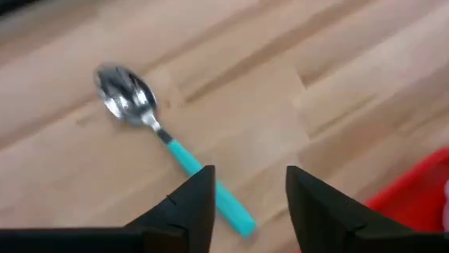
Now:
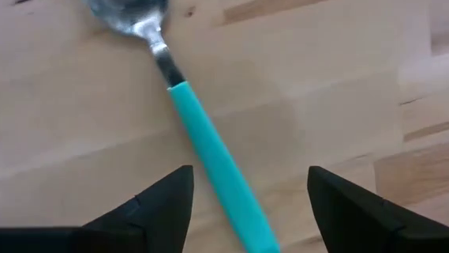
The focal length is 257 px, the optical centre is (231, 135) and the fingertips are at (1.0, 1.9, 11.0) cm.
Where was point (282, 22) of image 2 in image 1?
[217, 95]
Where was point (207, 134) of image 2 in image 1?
[192, 164]
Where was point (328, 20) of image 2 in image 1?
[243, 87]
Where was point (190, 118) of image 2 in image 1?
[181, 158]
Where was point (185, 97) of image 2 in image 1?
[176, 147]
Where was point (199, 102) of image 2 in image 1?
[184, 148]
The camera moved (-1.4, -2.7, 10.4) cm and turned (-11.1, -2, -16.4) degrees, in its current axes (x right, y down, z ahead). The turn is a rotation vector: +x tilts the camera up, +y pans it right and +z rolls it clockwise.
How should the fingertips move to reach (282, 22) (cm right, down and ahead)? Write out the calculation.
Same point in image 1: (217, 95)
Lens distortion: small
With the camera's turn undone = (217, 95) rotated by (11.1, 2, 16.4) degrees = (245, 41)
Shift in x = 245 − 282 = -37 px
Pixels from centre = 245 − 231 = 14 px
Depth = (focal length × move right − pixels from centre × move ahead) / shift = (257 × (-1.4) − 14 × 10.4) / (-37) = (-359.8 − 145.6) / (-37) = -505.4 / (-37) = 13.7 cm
Right of the camera = (x − centre x) × depth / focal length = (282 − 231) × 13.7 / 257 = 2.7 cm
Down from the camera = (y − centre y) × depth / focal length = (22 − 135) × 13.7 / 257 = -6.0 cm
From the fingertips = (right, down, depth) − fingertips = (2.7, -6.0, 13.7) − (1.0, 1.9, 11.0) = (1.7, -7.9, 2.7) cm
Between the fingers? no
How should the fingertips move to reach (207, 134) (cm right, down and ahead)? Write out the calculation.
Same point in image 1: (192, 164)
Lens distortion: small
With the camera's turn undone = (192, 164) rotated by (11.1, 2, 16.4) degrees = (202, 104)
Shift in y = 104 − 134 = -30 px
Pixels from centre = 104 − 135 = -31 px
Depth = (focal length × move down − pixels from centre × move ahead) / shift = (257 × (-2.7) − (-31) × 10.4) / (-30) = (-693.9 − (-322.4)) / (-30) = -371.5 / (-30) = 12.4 cm
Right of the camera = (x − centre x) × depth / focal length = (207 − 231) × 12.4 / 257 = -1.2 cm
Down from the camera = (y − centre y) × depth / focal length = (134 − 135) × 12.4 / 257 = 0.0 cm
From the fingertips = (right, down, depth) − fingertips = (-1.2, 0.0, 12.4) − (1.0, 1.9, 11.0) = (-2.2, -1.9, 1.4) cm
Between the fingers? no
